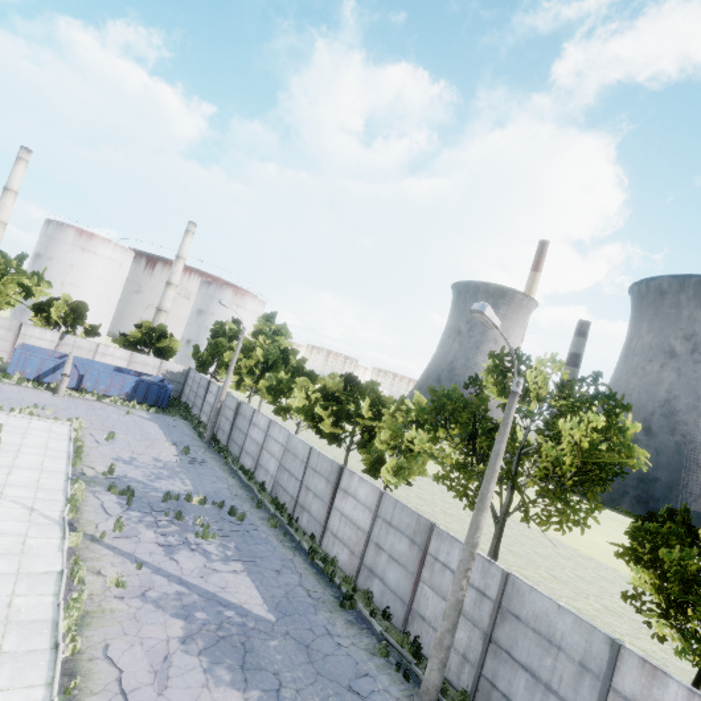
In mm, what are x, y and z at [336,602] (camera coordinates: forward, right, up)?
(14696, -500, -8787)

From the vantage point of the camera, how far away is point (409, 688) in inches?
452

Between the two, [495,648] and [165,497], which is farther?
[165,497]

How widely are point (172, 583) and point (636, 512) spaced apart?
7671 centimetres

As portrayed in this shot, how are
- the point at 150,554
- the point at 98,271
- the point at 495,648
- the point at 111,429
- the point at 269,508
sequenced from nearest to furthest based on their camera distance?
the point at 495,648 → the point at 150,554 → the point at 269,508 → the point at 111,429 → the point at 98,271

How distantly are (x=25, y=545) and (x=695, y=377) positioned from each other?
3616 inches

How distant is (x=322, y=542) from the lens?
18.8m

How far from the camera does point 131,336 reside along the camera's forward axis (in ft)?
144

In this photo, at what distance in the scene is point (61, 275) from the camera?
2484 inches

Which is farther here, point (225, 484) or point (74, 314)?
point (74, 314)

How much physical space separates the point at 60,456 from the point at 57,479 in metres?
2.91

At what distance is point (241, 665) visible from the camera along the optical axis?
1038 centimetres

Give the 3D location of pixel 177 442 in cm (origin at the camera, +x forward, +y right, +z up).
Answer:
(2872, -1178, -628)

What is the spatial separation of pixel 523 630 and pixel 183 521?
12.7 m

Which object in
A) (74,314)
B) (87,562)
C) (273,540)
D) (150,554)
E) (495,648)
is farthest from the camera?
(74,314)

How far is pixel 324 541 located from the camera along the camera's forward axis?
1865 cm

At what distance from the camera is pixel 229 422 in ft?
104

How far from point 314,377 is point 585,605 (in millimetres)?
21537

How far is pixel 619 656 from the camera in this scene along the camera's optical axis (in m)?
9.29

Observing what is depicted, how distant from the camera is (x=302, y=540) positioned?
18.7m

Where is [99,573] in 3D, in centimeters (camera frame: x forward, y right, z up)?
(1222, -728, -648)

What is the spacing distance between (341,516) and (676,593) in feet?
37.5
